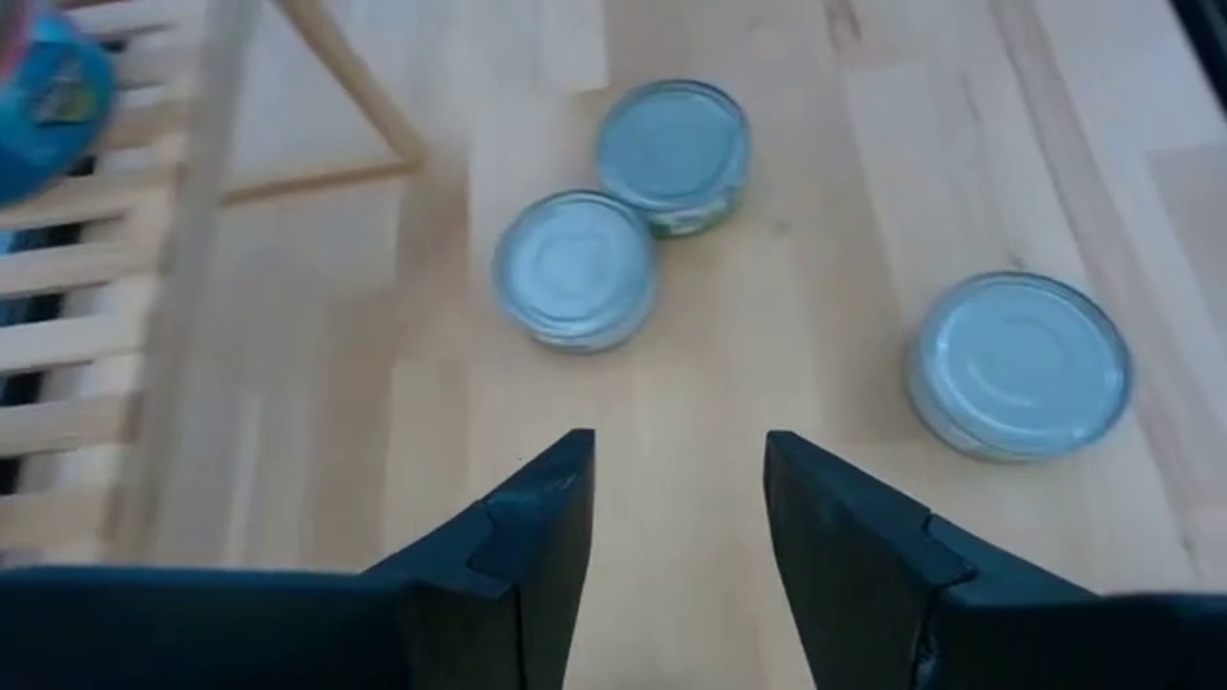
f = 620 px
Q: At what distance from the camera does the silver-topped tuna tin near x=1020, y=374 appear in centimeters?
A: Roughly 27.2 centimetres.
Q: Estimate the distance between the camera and the green-labelled tin near x=675, y=127. In centimeters, please.
A: Roughly 34.1 centimetres.
Q: How wide is the green-labelled tin near x=675, y=127, so I know how far to open the claw in centimeters?
A: Roughly 8.2 centimetres.
